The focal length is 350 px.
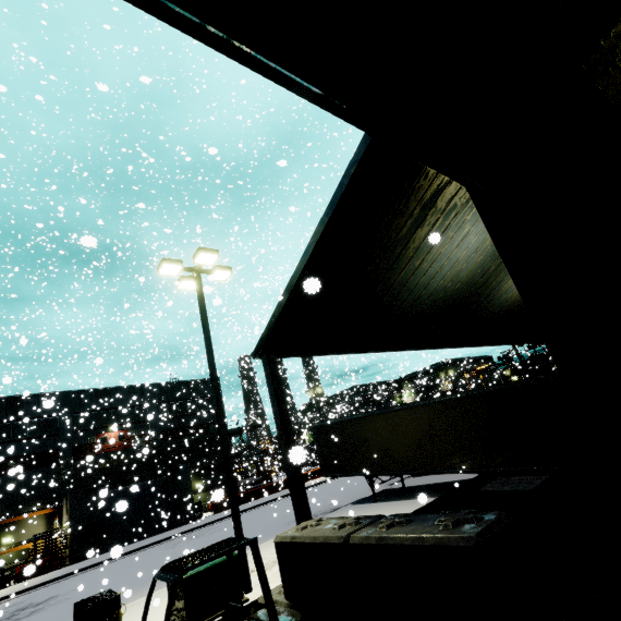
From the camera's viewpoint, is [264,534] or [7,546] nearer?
[264,534]

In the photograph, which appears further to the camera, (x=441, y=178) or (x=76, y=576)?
(x=76, y=576)

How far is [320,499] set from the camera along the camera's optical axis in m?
23.8

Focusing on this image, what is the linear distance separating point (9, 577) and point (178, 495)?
36.6 ft

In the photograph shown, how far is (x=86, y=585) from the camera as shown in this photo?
1735 cm

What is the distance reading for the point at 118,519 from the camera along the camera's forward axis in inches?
1091

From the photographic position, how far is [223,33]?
2100mm

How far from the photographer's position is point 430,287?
985 cm

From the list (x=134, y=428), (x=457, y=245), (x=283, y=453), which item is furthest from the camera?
(x=134, y=428)

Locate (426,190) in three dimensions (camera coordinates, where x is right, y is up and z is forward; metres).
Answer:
(2.40, 2.45, 7.13)

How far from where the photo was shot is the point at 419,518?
449cm

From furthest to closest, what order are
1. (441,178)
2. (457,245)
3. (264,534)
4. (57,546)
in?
(57,546) → (264,534) → (457,245) → (441,178)

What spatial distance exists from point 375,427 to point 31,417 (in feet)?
114

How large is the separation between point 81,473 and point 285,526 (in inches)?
1049

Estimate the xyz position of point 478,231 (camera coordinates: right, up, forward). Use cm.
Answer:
(444, 206, 905)

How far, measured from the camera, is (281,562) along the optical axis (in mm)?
5737

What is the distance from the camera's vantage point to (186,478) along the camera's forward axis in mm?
31284

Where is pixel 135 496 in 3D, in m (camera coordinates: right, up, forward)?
(-14.42, -15.47, 29.02)

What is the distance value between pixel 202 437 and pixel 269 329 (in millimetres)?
35270

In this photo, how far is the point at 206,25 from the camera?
205 centimetres

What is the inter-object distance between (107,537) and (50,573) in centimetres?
387

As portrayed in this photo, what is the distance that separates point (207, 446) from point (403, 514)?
41450 mm
